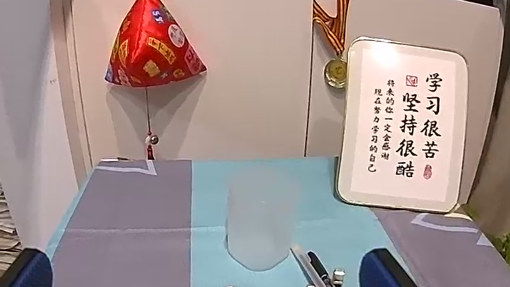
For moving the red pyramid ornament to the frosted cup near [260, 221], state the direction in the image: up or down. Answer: down
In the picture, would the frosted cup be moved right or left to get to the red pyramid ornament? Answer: left
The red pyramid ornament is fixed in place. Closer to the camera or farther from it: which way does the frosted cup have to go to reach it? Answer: farther
